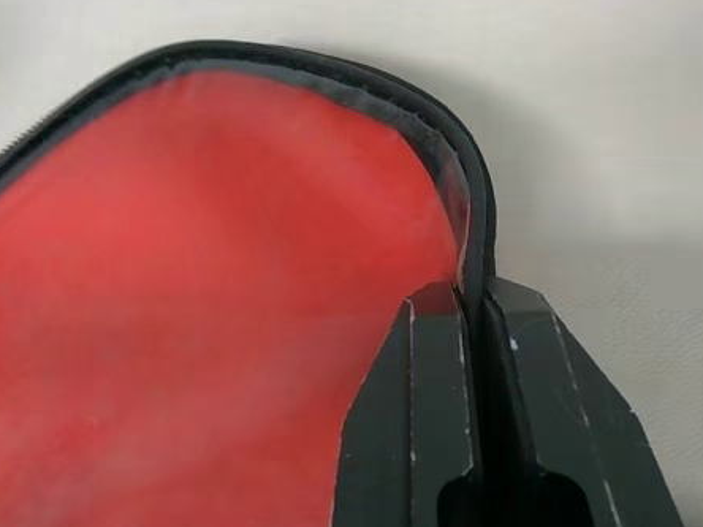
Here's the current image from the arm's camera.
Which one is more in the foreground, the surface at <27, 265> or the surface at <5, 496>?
the surface at <5, 496>
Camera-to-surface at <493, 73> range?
roughly 141 mm
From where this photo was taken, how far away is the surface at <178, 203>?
roughly 140 mm
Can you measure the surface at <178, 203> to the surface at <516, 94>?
roughly 79 mm
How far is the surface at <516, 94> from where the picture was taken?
roughly 136 mm
